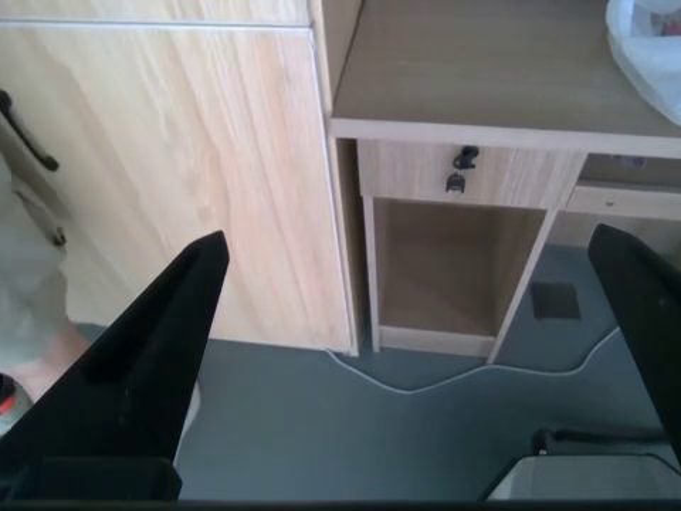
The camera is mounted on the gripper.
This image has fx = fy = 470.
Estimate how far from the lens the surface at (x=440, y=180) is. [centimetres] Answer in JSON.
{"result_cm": 64.3}
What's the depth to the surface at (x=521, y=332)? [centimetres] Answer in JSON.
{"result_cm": 117.1}
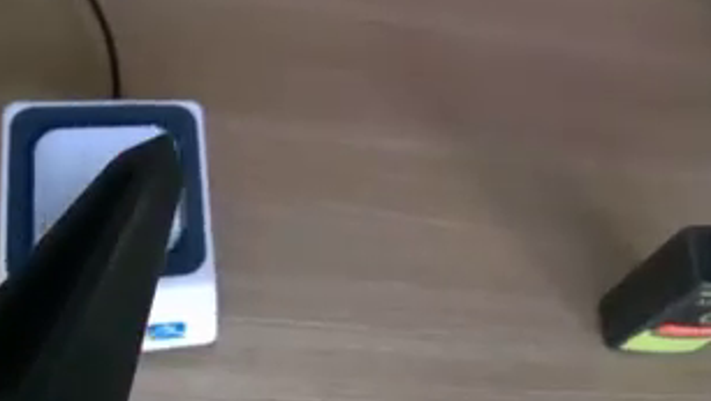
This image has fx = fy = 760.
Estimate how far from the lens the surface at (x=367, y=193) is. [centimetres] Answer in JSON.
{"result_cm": 47.2}
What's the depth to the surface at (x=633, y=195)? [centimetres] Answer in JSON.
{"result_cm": 51.2}
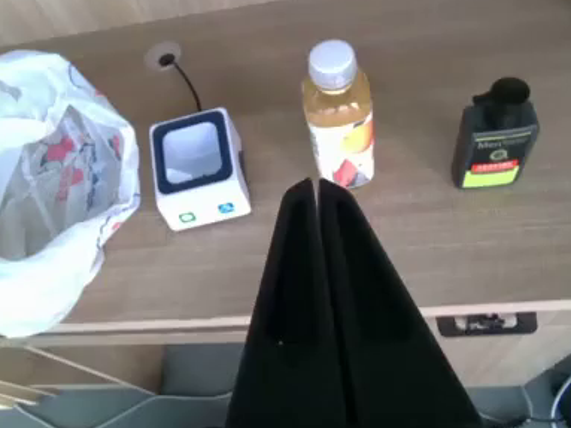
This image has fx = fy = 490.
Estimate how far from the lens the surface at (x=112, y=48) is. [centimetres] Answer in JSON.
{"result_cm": 76.4}
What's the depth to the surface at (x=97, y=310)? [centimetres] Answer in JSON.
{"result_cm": 53.8}
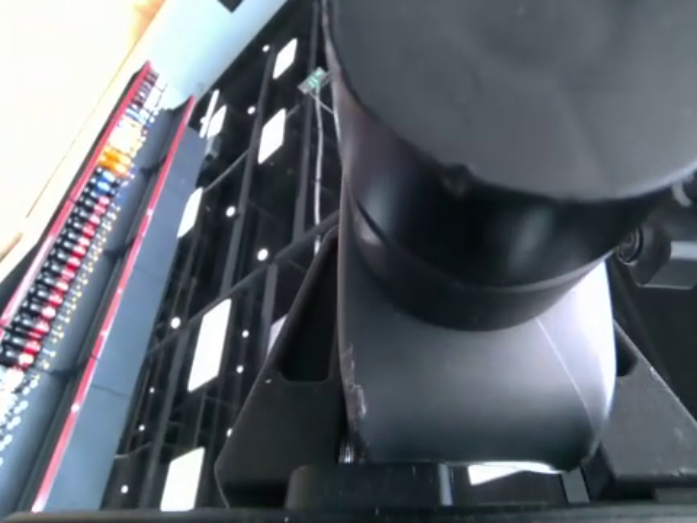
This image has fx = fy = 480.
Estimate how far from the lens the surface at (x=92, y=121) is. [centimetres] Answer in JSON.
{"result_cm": 101.5}
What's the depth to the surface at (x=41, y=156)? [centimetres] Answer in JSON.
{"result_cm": 97.3}
